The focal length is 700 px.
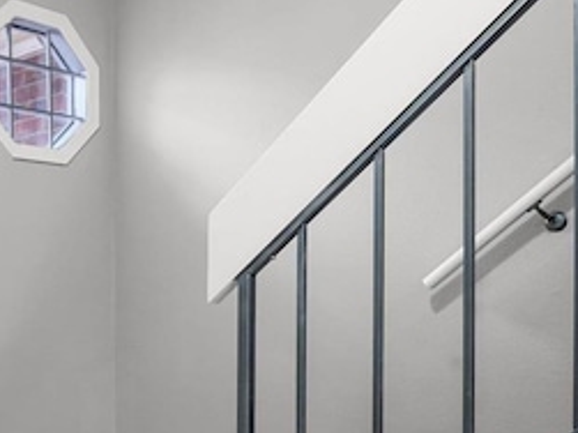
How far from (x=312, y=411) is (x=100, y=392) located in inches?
40.0

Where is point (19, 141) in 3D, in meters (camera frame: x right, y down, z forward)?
(-1.05, -0.29, 2.62)

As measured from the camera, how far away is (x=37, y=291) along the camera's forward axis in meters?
2.62

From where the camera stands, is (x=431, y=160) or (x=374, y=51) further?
(x=431, y=160)

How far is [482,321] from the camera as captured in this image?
6.86ft

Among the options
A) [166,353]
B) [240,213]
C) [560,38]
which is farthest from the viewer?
[166,353]

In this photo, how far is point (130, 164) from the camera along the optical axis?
2938 millimetres

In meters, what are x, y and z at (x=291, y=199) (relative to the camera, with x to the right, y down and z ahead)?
(0.00, -0.02, 1.01)

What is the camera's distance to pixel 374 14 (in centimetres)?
240

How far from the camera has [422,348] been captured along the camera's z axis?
218 centimetres

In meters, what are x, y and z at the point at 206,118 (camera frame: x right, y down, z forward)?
(-0.33, -0.37, 2.72)

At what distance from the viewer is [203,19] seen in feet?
9.10

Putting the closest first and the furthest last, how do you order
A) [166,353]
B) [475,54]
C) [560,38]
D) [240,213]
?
[475,54], [240,213], [560,38], [166,353]

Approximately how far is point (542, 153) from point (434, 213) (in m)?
0.33

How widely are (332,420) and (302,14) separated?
4.55 ft

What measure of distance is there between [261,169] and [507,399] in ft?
4.36

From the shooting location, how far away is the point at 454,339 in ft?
7.04

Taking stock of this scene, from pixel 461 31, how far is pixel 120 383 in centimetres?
242

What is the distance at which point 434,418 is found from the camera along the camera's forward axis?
2147 millimetres

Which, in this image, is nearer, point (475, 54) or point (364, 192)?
point (475, 54)

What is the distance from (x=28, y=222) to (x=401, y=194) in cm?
139

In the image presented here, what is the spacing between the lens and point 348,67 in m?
0.96

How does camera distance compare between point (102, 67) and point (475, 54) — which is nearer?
point (475, 54)
